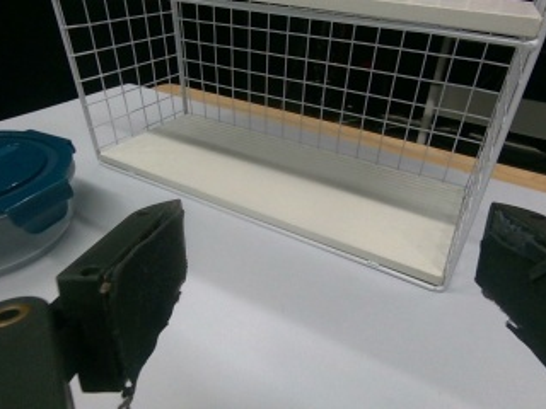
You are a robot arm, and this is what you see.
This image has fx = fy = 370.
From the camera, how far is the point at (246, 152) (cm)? 45.2 cm
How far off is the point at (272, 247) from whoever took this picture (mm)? 332 mm
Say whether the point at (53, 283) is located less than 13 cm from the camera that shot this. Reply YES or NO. NO
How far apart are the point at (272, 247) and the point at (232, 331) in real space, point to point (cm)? 9.2 cm
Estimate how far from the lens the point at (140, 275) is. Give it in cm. 7.4 cm
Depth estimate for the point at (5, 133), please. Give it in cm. 34.8 cm
